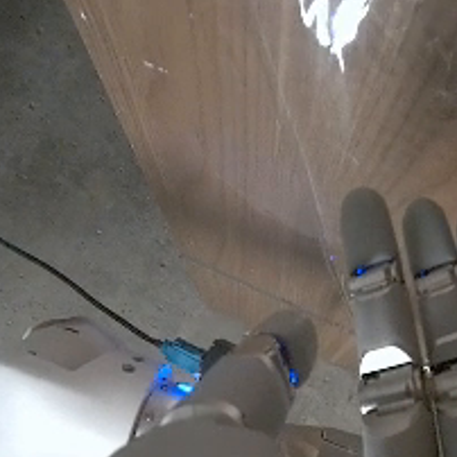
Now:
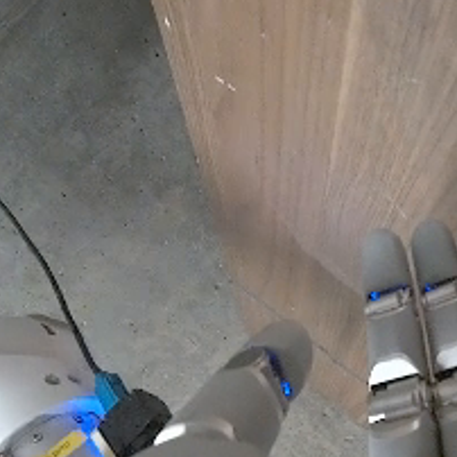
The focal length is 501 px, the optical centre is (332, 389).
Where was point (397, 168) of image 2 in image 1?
[344, 119]
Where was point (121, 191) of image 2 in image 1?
[37, 189]
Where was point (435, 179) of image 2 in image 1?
[384, 123]
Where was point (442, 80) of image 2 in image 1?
[380, 32]
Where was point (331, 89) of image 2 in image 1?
[270, 56]
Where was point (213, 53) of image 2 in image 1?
[139, 38]
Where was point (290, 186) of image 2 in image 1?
[236, 154]
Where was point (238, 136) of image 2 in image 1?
[175, 115]
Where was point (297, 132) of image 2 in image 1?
[238, 101]
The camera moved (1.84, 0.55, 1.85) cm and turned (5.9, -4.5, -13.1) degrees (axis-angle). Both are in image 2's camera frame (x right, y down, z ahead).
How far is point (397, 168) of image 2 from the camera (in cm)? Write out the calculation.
In image 1: (344, 119)
Lens distortion: small, but non-square pixels can throw off triangulation
Depth ≈ 21.9 cm
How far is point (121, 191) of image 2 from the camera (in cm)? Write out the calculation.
In image 1: (37, 189)
Lens distortion: small, but non-square pixels can throw off triangulation
Depth ≈ 79.5 cm
